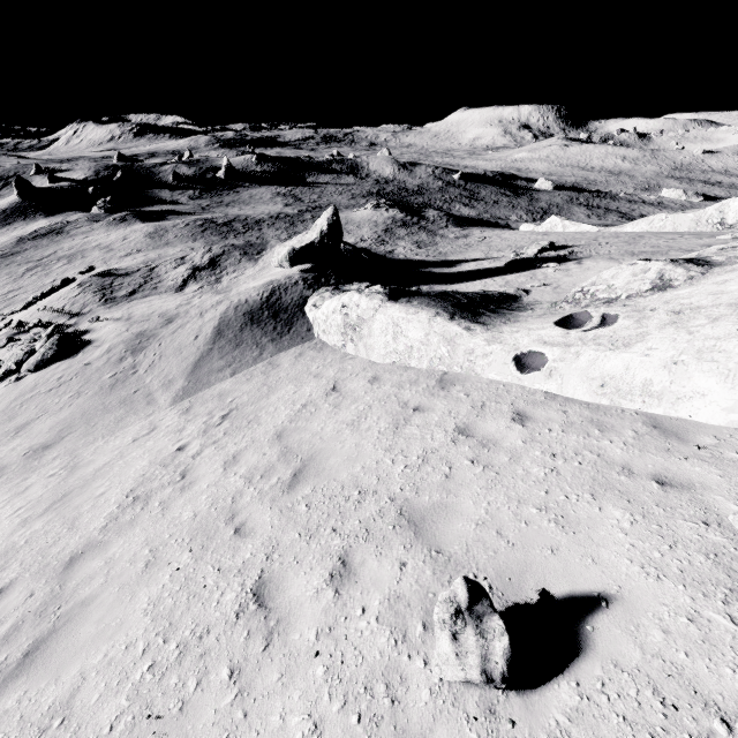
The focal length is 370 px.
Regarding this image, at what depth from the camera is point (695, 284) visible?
7887 mm

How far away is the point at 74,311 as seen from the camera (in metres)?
21.3

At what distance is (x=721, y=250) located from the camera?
9.88 m

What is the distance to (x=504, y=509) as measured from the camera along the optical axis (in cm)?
492

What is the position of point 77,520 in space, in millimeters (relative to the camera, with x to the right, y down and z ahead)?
(-5912, 3079, 7492)

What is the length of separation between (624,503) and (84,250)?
53172 millimetres

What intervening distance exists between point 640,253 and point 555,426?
17.8m

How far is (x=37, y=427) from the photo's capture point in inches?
474

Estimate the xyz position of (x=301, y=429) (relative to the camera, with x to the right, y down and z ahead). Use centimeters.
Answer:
(-156, 140, 852)

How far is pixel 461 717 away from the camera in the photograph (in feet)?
9.91

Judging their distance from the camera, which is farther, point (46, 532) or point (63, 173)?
point (63, 173)

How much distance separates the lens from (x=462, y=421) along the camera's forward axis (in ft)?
23.4

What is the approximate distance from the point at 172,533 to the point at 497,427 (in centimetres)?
597

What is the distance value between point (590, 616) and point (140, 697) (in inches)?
185

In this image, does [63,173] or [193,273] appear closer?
[193,273]

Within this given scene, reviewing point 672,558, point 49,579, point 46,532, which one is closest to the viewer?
point 672,558

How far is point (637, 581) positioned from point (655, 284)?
7.49m

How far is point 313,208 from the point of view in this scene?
202 feet

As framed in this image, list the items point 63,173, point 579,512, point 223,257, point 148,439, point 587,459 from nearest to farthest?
point 579,512 < point 587,459 < point 148,439 < point 223,257 < point 63,173

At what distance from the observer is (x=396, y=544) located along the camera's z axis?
15.9 feet

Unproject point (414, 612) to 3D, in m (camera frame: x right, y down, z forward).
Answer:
(0.49, 2.61, 3.95)

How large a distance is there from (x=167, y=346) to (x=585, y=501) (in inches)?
595

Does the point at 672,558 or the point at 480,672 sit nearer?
the point at 480,672
